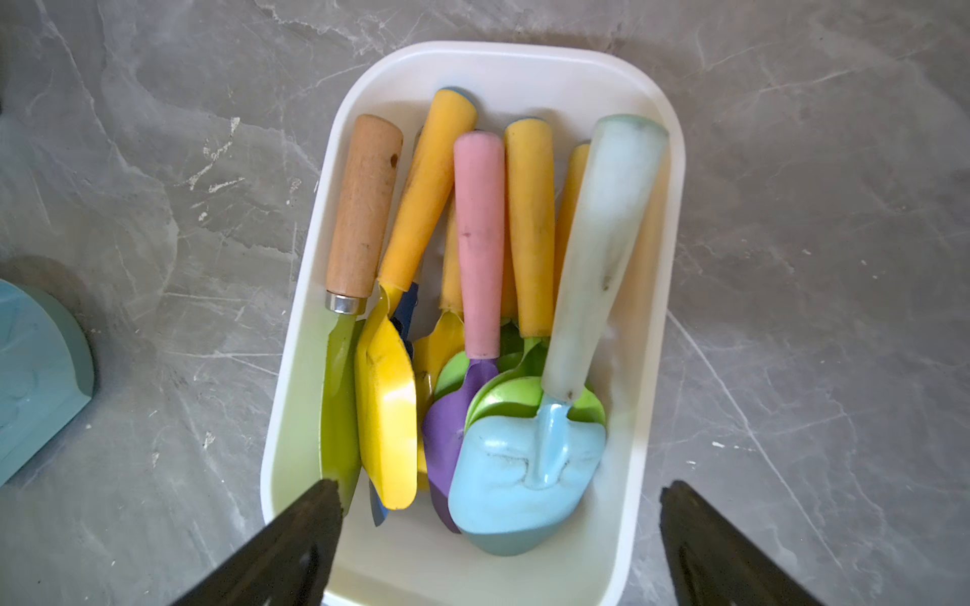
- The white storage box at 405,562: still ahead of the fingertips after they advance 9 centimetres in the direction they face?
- nope
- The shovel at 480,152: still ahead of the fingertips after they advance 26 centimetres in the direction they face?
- nope
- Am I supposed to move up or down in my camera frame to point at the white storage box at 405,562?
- down
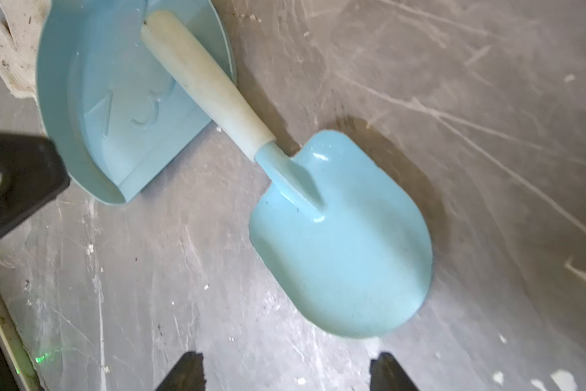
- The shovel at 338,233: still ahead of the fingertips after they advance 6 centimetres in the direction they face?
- yep
